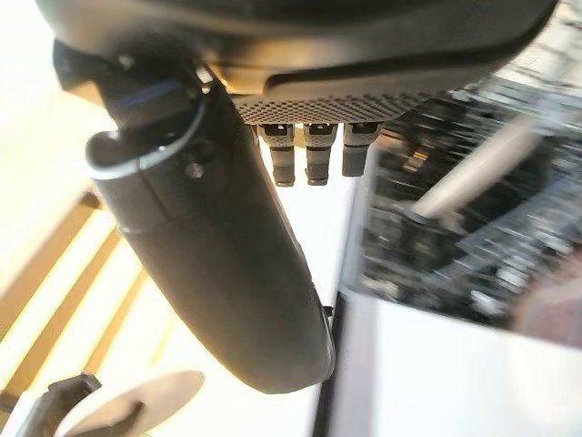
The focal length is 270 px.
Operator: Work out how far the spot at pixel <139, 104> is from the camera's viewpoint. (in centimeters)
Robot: 5 cm
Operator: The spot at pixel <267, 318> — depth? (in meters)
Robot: 0.07 m
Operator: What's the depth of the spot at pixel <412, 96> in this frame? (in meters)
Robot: 0.06 m
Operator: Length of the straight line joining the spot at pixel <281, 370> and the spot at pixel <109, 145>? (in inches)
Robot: 3 in
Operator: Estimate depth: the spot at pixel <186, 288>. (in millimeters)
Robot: 61 mm
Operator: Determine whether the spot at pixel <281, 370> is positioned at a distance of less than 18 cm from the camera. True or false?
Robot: True
